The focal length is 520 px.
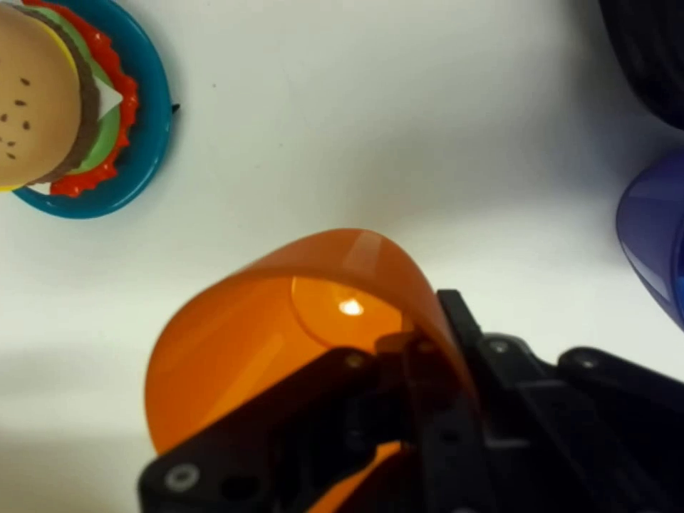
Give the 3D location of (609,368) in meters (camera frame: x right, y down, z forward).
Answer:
(0.060, 0.025, 0.118)

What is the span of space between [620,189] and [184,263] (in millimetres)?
192

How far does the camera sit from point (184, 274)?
247 mm

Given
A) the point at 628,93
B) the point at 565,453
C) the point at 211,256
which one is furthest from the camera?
the point at 211,256

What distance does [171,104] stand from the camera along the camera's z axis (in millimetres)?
223

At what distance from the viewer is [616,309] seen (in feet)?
0.738

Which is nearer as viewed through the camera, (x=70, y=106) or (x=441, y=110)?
(x=70, y=106)

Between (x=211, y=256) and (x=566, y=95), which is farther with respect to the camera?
(x=211, y=256)

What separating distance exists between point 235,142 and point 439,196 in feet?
0.303

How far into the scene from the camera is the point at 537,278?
22.6cm

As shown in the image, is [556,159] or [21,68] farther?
[556,159]

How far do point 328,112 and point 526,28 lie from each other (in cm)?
8.4

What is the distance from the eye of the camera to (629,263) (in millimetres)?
220

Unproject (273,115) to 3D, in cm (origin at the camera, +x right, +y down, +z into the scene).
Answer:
(-3.0, -6.1, 22.6)

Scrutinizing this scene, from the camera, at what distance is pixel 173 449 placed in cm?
9.3

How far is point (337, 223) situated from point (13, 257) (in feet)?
0.534

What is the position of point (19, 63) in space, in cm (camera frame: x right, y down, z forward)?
(-10.7, -6.4, 17.2)

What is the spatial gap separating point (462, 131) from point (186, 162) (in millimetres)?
122

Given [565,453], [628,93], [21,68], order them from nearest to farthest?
[565,453] < [21,68] < [628,93]

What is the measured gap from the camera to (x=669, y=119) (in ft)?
0.597

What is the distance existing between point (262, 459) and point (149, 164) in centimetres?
17.0

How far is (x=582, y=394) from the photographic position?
0.343 ft

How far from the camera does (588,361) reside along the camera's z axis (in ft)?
0.393
